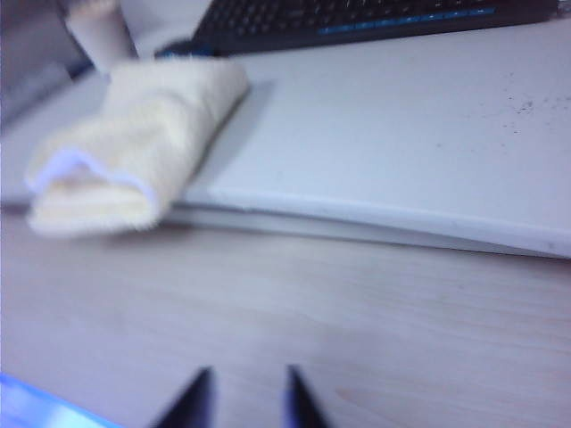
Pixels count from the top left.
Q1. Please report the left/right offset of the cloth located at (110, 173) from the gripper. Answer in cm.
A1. 13.3 to the left

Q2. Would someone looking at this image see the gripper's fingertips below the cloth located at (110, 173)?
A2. yes

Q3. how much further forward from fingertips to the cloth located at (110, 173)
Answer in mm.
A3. 215

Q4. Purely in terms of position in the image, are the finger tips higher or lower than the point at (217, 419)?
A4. higher

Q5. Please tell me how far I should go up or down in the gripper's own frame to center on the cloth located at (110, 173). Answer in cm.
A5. 5.5 down

